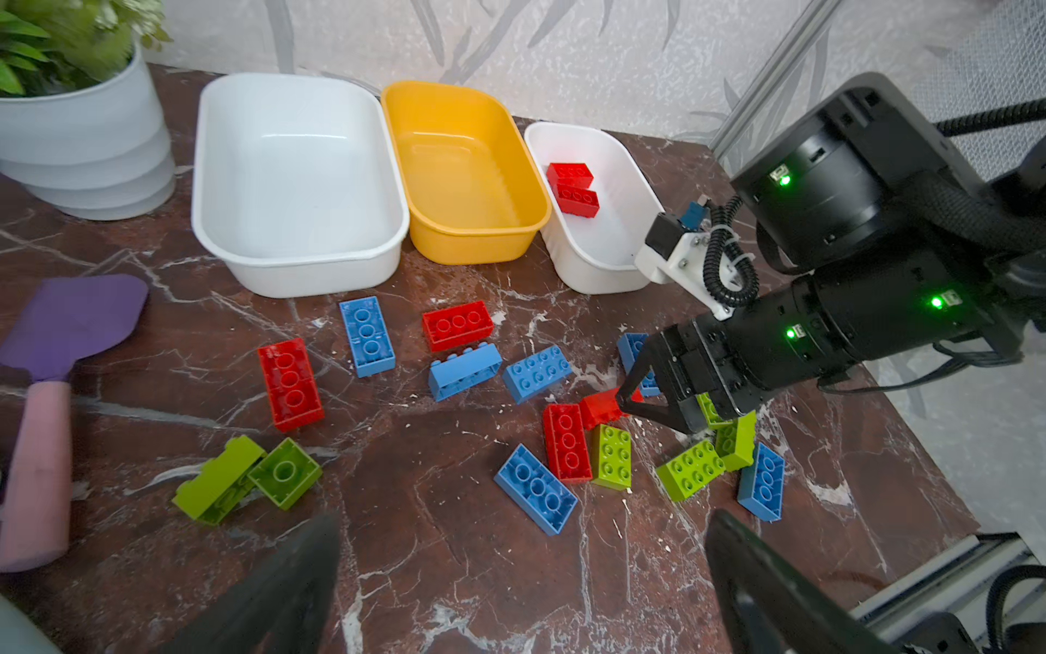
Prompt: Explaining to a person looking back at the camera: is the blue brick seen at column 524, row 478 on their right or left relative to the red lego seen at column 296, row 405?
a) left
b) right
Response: a

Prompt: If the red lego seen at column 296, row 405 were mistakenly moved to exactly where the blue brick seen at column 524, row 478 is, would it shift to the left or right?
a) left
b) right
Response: b

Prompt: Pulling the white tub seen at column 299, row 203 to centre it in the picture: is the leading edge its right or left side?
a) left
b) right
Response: b

